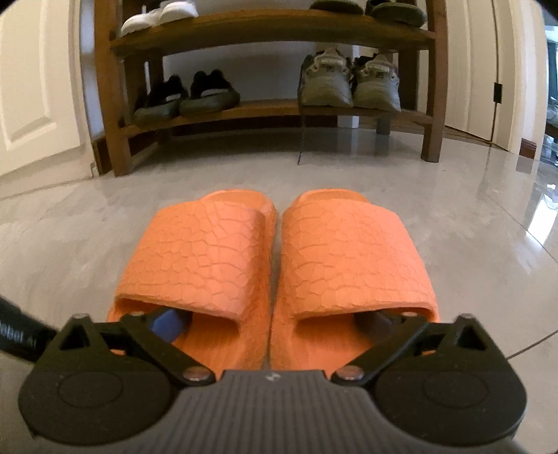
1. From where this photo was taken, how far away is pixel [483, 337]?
about 0.062 metres
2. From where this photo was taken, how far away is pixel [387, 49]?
about 0.509 metres
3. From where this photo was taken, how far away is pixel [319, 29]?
about 0.385 metres
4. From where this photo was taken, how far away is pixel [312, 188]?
about 0.349 metres
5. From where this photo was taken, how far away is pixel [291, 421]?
about 0.042 metres
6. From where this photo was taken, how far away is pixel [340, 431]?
about 0.038 metres
